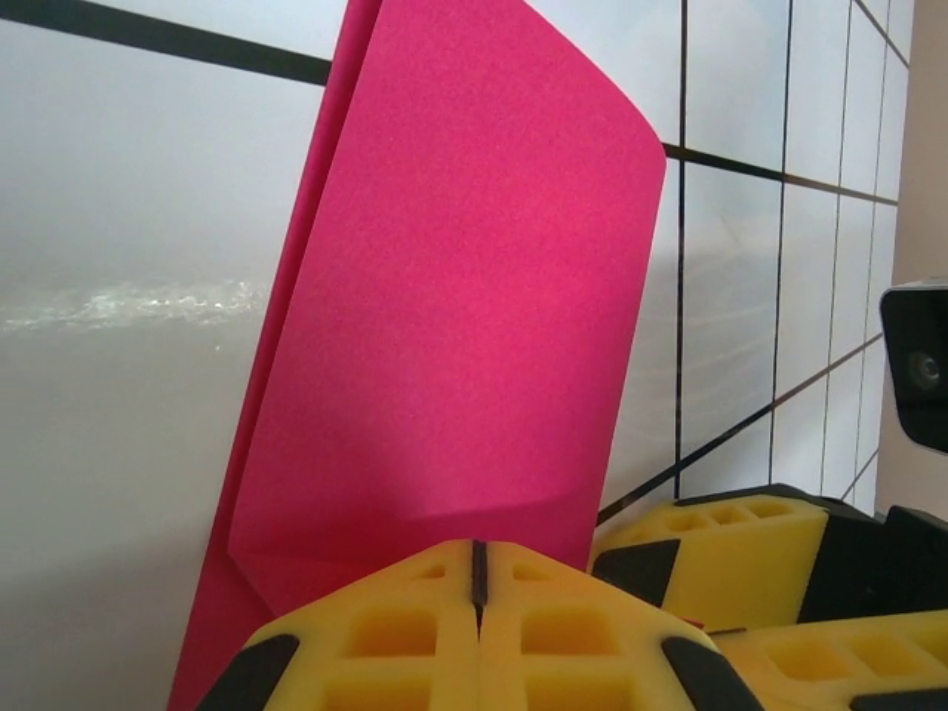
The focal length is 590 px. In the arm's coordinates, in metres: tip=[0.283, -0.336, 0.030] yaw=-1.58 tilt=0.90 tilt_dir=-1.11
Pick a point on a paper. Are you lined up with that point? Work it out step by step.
Paper: at (436, 388)
Where the gripper would land if lowered straight down: (399, 539)
Gap right in the image ≈ 0.010 m
Gap up in the image ≈ 0.027 m
Image right, in the arm's axes = (cos(yaw), sin(yaw)) = (cos(-1.58), sin(-1.58)) = (-0.009, -1.000)
Image up, in the arm's axes = (-sin(yaw), cos(yaw)) = (1.000, -0.009)
Move = gap right · image right + gap up · image up = 0.010 · (-0.009, -1.000) + 0.027 · (1.000, -0.009) = (0.027, -0.010) m
Target = tip + move = (0.283, -0.336) + (0.027, -0.010) = (0.310, -0.346) m
Length of the move = √(0.027² + (-0.010)²) = 0.029 m
Lined up (within 0.02 m)? 0.029 ≥ 0.02, so no
